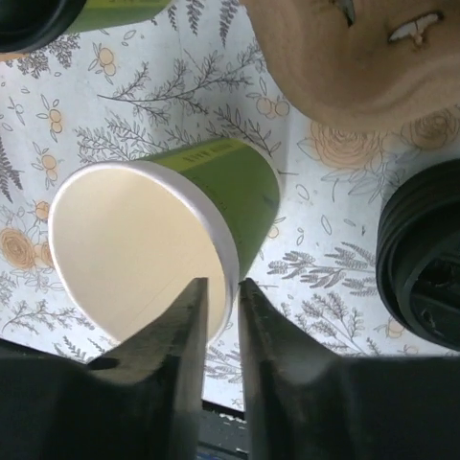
The arm's lateral step to align the jaws with the black lid @ [4, 26] is 7.4cm to the left.
The forward offset of the black lid @ [4, 26] from the gripper's fingertips along the gripper's pointing direction is 6.1cm.
